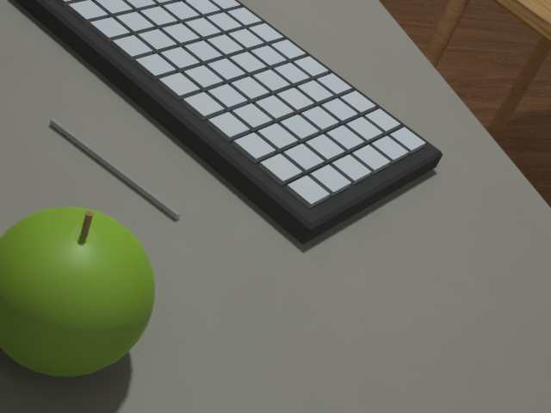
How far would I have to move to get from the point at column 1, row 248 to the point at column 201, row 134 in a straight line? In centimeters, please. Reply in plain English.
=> Looks like 16.6 cm.
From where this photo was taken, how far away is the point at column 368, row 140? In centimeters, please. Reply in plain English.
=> That's 50.8 cm.
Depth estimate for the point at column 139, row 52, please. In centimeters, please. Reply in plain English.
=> Estimated at 49.8 cm.
